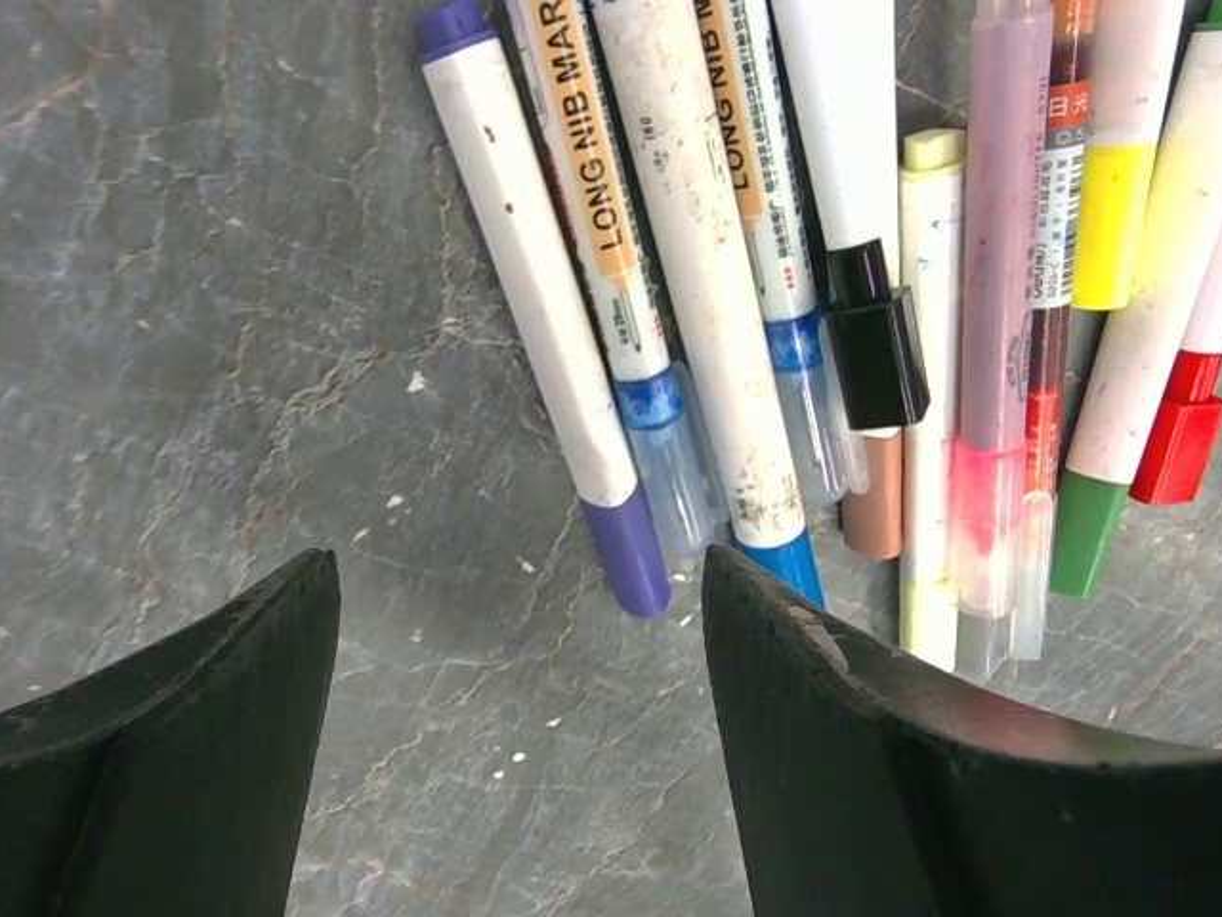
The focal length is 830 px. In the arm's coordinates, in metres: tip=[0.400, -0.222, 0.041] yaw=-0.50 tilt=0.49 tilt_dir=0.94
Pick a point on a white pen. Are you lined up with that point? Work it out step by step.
White pen: at (547, 325)
Where the gripper would land: (509, 499)
Gap right in the picture ~ 0.007 m
Gap up in the picture ~ 0.039 m
Picture right, in the arm's axes = (cos(yaw), sin(yaw)) = (cos(-0.50), sin(-0.50)) = (0.878, -0.479)
Picture up, in the arm's axes = (-sin(yaw), cos(yaw)) = (0.479, 0.878)
Move = gap right * picture right + gap up * picture up = 0.007 * (0.878, -0.479) + 0.039 * (0.479, 0.878) = (0.025, 0.031) m
Target = tip + move = (0.400, -0.222) + (0.025, 0.031) = (0.425, -0.191) m
Length of the move = sqrt(0.025**2 + 0.031**2) = 0.040 m
Lined up (within 0.02 m)? 0.040 >= 0.02, so no
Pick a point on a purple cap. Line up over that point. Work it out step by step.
Purple cap: at (629, 551)
Where the gripper would land: (509, 499)
Gap right in the picture ~ 0.025 m
Gap up in the picture ~ -0.009 m
Picture right, in the arm's axes = (cos(yaw), sin(yaw)) = (cos(-0.50), sin(-0.50)) = (0.878, -0.479)
Picture up, in the arm's axes = (-sin(yaw), cos(yaw)) = (0.479, 0.878)
Move = gap right * picture right + gap up * picture up = 0.025 * (0.878, -0.479) + (-0.009) * (0.479, 0.878) = (0.018, -0.020) m
Target = tip + move = (0.400, -0.222) + (0.018, -0.020) = (0.418, -0.242) m
Length of the move = sqrt(0.018**2 + (-0.020)**2) = 0.027 m
Lined up to begin with (within 0.02 m)? 0.027 >= 0.02, so no
